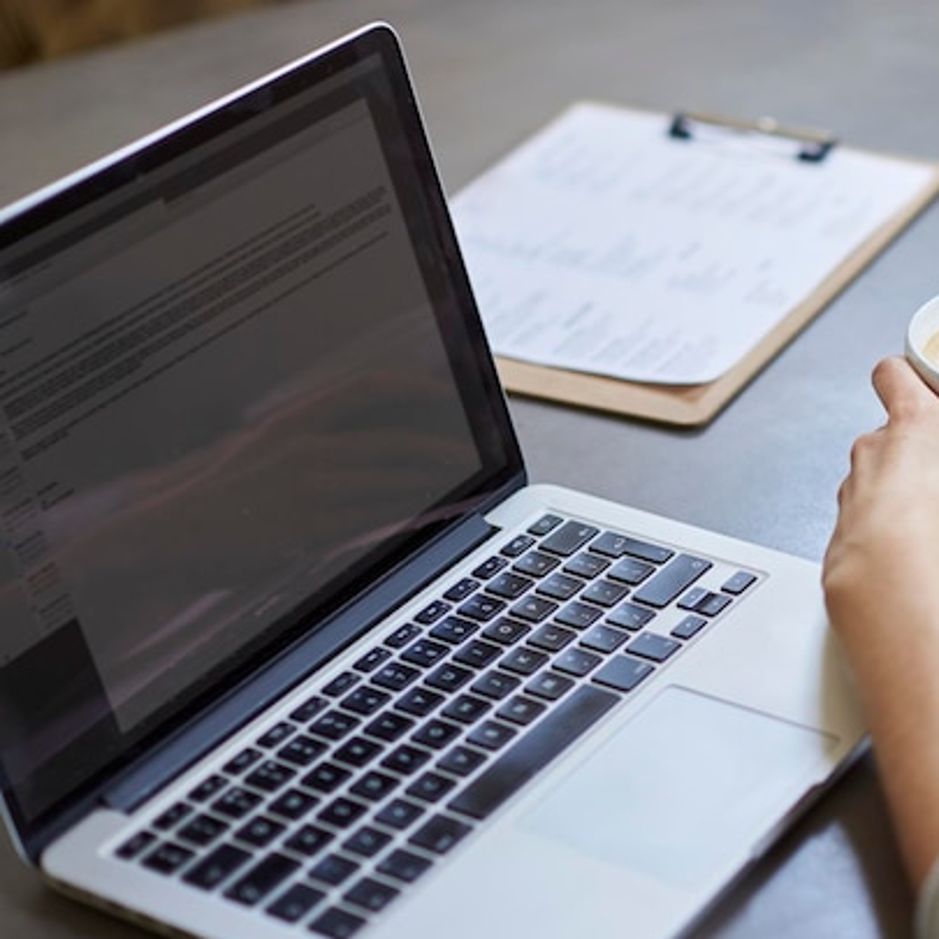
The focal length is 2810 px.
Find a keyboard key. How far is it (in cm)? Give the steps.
Location: (534, 752)
Edges: (460, 812), (603, 692)
Apparent span = √((603 − 460)² + (812 − 692)²) = 187 px
Actual span ≈ 6.6 cm
Distance from the camera = focal length × actual span ÷ apparent span = 2810 × 6.6 ÷ 187 = 99.2 cm
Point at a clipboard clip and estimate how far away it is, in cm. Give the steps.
Location: (759, 126)
Edges: (671, 119), (835, 144)
Apparent span = √((835 − 671)² + (144 − 119)²) = 166 px
Actual span ≈ 8.2 cm
Distance from the camera = focal length × actual span ÷ apparent span = 2810 × 8.2 ÷ 166 = 138.8 cm
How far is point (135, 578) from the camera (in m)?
0.987
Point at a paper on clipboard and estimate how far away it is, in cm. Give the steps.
Location: (659, 239)
Edges: (469, 267), (933, 179)
Apparent span = √((933 − 469)² + (267 − 179)²) = 472 px
Actual span ≈ 22.1 cm
Distance from the camera = focal length × actual span ÷ apparent span = 2810 × 22.1 ÷ 472 = 131.6 cm
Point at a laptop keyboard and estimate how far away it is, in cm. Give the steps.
Location: (434, 724)
Edges: (193, 886), (685, 552)
Apparent span = √((685 − 193)² + (886 − 552)²) = 595 px
Actual span ≈ 21.1 cm
Distance from the camera = focal length × actual span ÷ apparent span = 2810 × 21.1 ÷ 595 = 99.6 cm
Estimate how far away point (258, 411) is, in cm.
102.7
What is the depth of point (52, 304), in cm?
96.1
